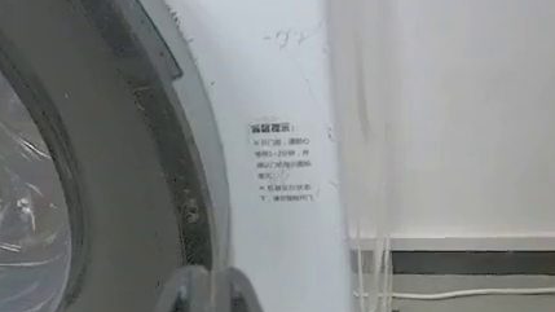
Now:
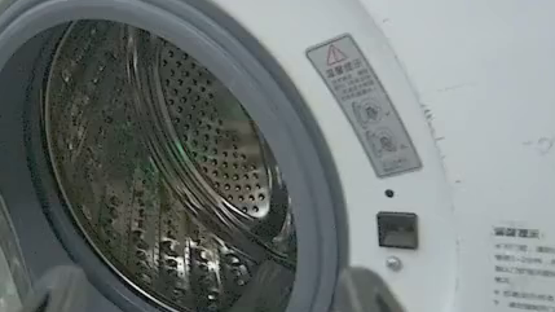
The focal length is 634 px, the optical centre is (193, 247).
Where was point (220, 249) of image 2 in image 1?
[32, 193]
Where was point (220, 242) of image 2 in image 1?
[31, 187]
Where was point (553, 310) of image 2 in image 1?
[310, 197]
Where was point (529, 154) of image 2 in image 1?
[269, 49]
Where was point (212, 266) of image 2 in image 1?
[27, 210]
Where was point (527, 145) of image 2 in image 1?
[266, 40]
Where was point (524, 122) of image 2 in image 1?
[260, 17]
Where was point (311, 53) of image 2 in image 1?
out of view
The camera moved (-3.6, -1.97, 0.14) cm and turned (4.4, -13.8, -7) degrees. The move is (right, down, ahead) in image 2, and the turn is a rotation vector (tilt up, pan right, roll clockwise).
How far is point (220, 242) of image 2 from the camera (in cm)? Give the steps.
Match in image 1: (31, 187)
Lens distortion: small
Without the rotation = (31, 187) rotated by (-4.4, 13.8, 7) degrees = (192, 228)
Disparity in x = 192 - 220 = -28 px
Pixels from centre = 192 - 193 = -1 px
Depth = (focal length × move right - pixels from centre × move ahead) / disparity = (634 × (-3.6) - (-1) × 0.14) / (-28) = (-2282.4 - (-0.14)) / (-28) = -2282.26 / (-28) = 81.5 cm
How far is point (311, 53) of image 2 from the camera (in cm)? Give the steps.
Match in image 1: out of view, so can't triangulate
Depth ≈ 33.8 cm
